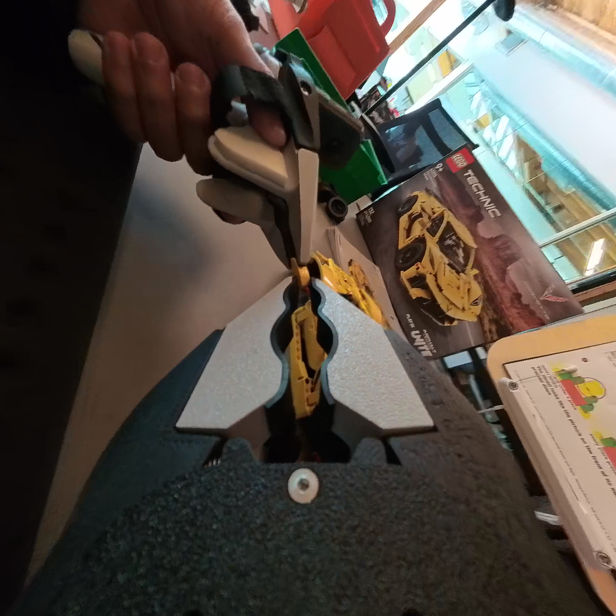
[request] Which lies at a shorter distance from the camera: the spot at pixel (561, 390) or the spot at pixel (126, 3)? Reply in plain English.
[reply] I'd say the spot at pixel (126, 3).
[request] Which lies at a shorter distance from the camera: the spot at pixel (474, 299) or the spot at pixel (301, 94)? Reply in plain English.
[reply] I'd say the spot at pixel (301, 94).
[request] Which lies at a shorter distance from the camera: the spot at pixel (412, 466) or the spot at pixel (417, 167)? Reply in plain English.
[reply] I'd say the spot at pixel (412, 466).
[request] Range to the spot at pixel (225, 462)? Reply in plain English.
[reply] The camera is 57 mm from the spot at pixel (225, 462).
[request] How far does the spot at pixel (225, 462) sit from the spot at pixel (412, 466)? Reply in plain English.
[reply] I get 41 mm.
